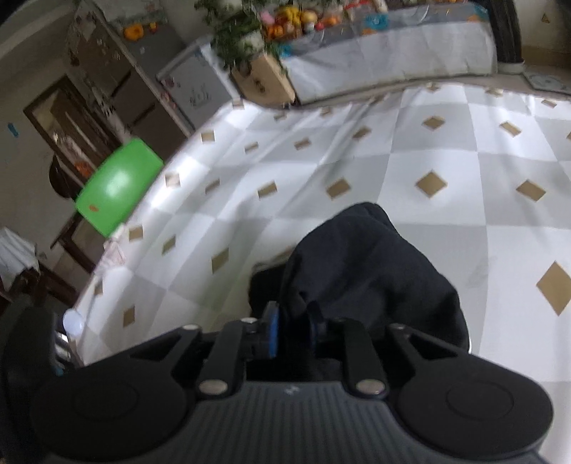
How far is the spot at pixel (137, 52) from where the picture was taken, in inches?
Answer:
Roughly 54 in.
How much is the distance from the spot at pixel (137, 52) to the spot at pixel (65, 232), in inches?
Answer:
Roughly 56 in.
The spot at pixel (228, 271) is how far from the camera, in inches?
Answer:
Roughly 17 in.
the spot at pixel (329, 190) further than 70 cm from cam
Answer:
No.
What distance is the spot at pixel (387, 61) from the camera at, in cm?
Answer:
Roughly 112 cm.
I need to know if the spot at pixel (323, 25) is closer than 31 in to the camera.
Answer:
No.
